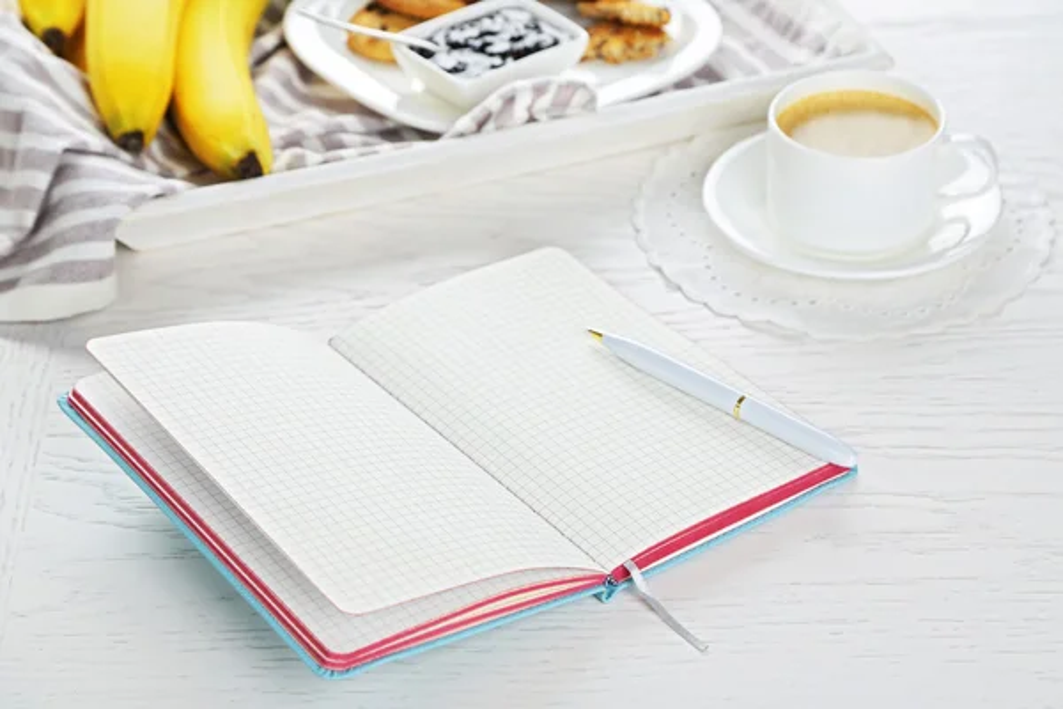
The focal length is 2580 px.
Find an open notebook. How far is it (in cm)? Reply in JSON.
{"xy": [433, 456], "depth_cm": 106.0}
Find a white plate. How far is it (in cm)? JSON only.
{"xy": [766, 247], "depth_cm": 124.2}
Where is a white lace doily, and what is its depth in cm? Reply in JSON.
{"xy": [830, 298], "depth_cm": 121.5}
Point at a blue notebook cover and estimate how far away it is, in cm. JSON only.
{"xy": [434, 642], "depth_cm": 97.9}
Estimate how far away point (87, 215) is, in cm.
123.3
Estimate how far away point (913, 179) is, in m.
1.201
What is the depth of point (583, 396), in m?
1.119
